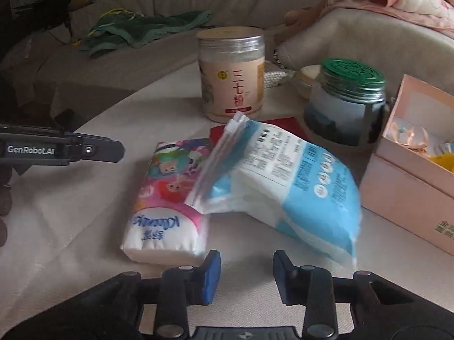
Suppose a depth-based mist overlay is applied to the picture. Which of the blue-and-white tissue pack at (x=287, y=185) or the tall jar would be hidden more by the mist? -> the tall jar
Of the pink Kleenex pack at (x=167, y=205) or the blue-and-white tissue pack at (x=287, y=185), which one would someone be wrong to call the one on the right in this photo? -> the pink Kleenex pack
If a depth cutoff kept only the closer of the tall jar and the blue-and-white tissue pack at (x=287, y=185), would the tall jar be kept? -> no
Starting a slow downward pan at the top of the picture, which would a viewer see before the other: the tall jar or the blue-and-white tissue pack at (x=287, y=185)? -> the tall jar
